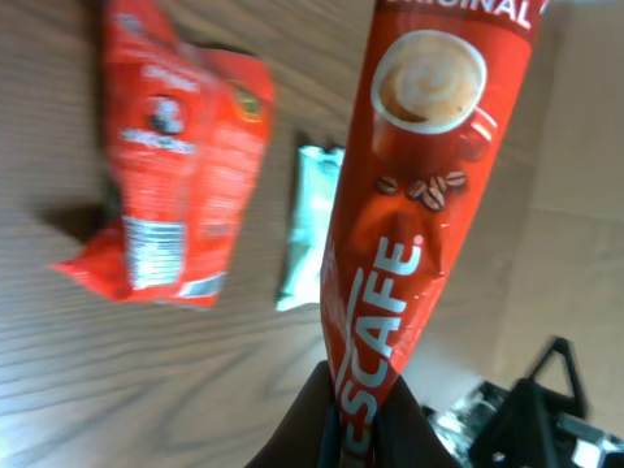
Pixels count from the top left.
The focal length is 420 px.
[request] If the image were flipped horizontally, which would be further left, the orange packet at x=447, y=50 or the barcode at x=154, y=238?
(A) the barcode
(B) the orange packet
[reply] (B)
[request] To narrow the gap between the orange packet at x=447, y=50 and the barcode by nudging only the barcode, which side of the barcode do you touch, right or left, in the camera's view?
(A) right
(B) left
[reply] (B)
[request] Flicking between left and right images of a stereo camera here, which would appear to jump more: the mint-green soft packet at x=321, y=161 or the barcode?
(A) the barcode
(B) the mint-green soft packet
[reply] (A)
[request] A caption banner slides in from one edge of the photo. From which edge, top or bottom, must it come to cover the barcode before the orange packet at x=447, y=50?
(A) top
(B) bottom
[reply] (B)
[request] In a Cartesian frame with y pointing up over the image, would subtracting the y of the barcode from the y of the mint-green soft packet at x=321, y=161 give a negative or positive number?
(A) positive
(B) negative
[reply] (A)
